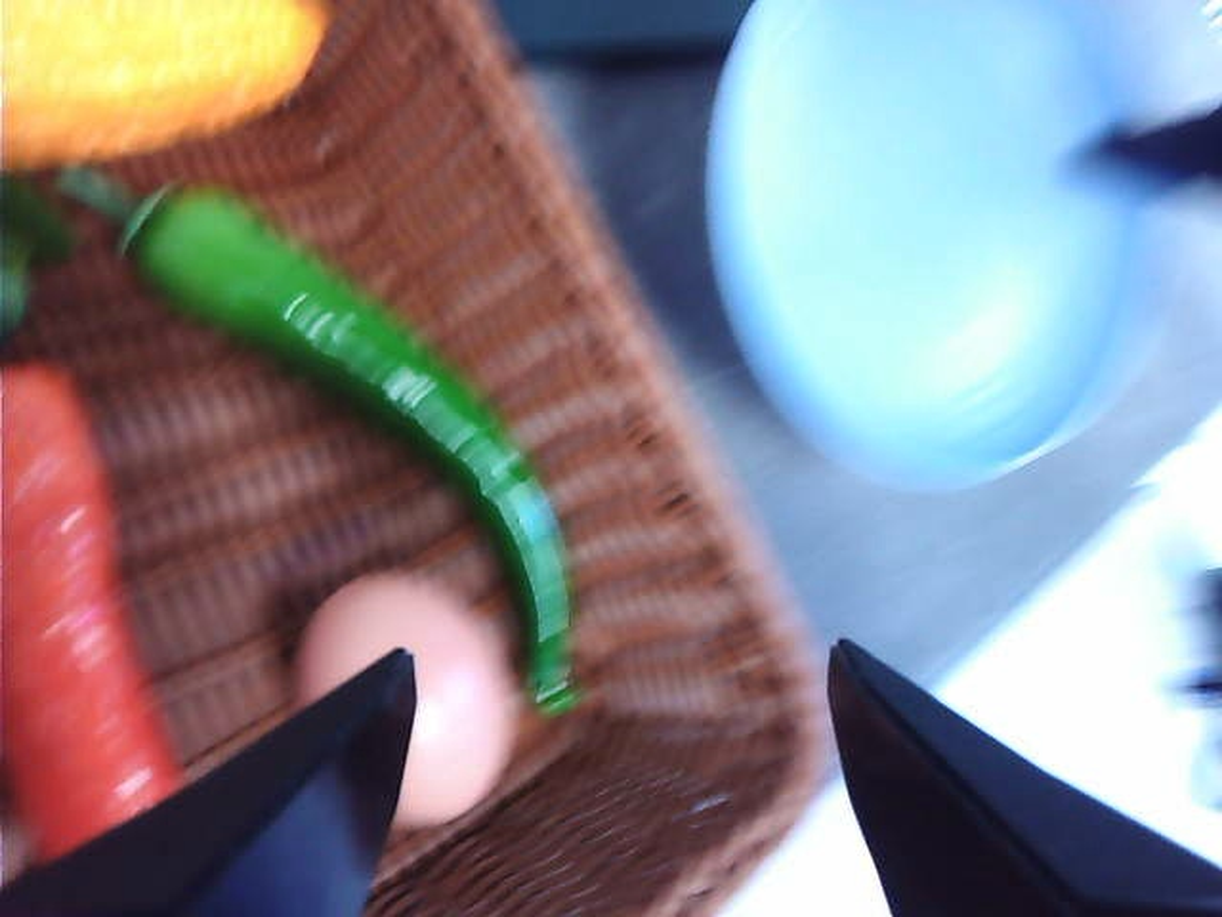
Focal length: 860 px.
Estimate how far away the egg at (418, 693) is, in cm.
19.8
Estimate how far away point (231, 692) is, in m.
0.208
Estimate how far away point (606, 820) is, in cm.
21.6
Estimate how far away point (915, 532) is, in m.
0.348
